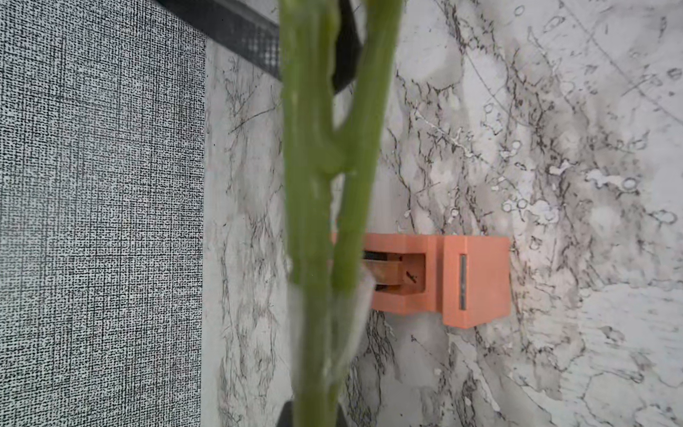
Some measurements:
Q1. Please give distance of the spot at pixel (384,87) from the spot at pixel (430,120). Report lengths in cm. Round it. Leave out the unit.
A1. 20

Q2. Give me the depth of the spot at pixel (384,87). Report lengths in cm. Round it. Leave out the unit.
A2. 6

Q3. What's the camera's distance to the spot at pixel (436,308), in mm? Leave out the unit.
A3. 199

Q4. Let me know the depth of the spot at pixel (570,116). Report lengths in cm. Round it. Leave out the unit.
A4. 20

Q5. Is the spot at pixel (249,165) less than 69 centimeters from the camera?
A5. Yes.

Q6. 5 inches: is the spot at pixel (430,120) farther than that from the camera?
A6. Yes.

